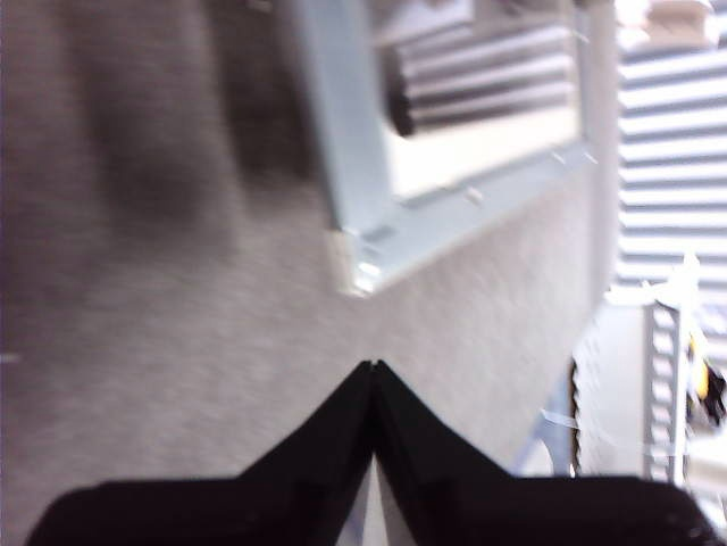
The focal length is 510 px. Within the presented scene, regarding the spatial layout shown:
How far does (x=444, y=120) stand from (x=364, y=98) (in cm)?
9.4

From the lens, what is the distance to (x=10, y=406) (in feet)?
0.39

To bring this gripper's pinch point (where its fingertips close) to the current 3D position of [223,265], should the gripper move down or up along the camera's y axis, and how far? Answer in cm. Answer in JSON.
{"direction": "up", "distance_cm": 3.2}

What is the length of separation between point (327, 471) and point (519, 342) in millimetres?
352

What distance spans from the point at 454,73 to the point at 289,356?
0.19 meters

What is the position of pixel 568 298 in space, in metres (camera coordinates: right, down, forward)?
(0.198, 0.025, 0.522)

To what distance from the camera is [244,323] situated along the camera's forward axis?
17.5 centimetres

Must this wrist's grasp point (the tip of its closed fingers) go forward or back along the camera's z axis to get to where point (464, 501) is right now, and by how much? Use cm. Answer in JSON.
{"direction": "back", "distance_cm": 6.9}

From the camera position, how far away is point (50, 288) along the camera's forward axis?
0.12 meters

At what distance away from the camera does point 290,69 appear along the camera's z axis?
0.19 metres

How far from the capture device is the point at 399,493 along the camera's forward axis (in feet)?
0.29

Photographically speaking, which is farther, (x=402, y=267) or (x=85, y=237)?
(x=402, y=267)

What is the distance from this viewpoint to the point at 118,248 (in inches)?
5.46

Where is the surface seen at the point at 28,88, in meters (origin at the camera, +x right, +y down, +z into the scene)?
(-0.079, -0.043, 0.119)

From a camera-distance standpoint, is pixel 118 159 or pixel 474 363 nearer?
pixel 118 159

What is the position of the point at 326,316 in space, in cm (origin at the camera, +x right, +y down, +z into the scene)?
(-1.9, 1.8, 21.1)

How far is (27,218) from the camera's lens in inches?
4.74

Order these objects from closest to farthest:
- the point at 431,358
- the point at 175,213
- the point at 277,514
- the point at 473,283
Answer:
the point at 277,514 → the point at 175,213 → the point at 431,358 → the point at 473,283

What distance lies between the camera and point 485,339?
1.149 feet

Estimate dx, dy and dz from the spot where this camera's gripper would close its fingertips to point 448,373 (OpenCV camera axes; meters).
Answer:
(0.044, 0.030, 0.183)

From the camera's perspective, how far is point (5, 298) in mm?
117

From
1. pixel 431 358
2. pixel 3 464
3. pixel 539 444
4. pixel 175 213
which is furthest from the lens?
pixel 539 444

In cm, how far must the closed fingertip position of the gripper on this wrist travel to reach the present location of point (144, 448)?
7.3

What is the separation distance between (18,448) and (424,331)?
0.19m

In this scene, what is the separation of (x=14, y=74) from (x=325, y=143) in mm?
72

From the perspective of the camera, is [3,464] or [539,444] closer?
[3,464]

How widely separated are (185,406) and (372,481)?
118 millimetres
